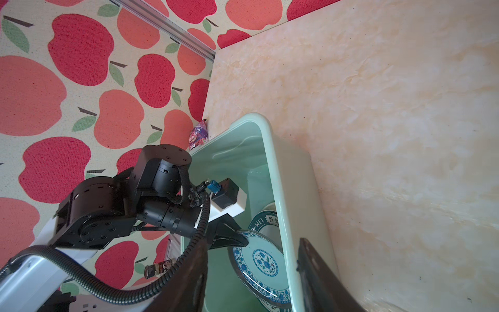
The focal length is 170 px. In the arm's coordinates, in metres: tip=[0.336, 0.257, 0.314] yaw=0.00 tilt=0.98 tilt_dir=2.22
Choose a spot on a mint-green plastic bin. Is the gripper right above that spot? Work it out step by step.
Mint-green plastic bin: at (227, 159)
Where the gripper would land: (364, 216)
Error right in the picture ~ -0.248 m
Error up in the picture ~ 0.113 m
Picture right, in the arm's axes = (cos(yaw), sin(yaw)) = (cos(0.00), sin(0.00)) = (1.000, 0.000)
Picture up, in the arm's axes = (-sin(yaw), cos(yaw)) = (0.000, 1.000)
Move = error right * picture right + error up * picture up = -0.248 * (1.000, 0.000) + 0.113 * (0.000, 1.000) = (-0.248, 0.113) m
Target = tip + move = (0.336, 0.257) + (-0.248, 0.113) = (0.088, 0.370) m
Distance to move = sqrt((-0.248)**2 + 0.113**2) = 0.273 m
Lined up (within 0.02 m)? 0.273 >= 0.02, so no
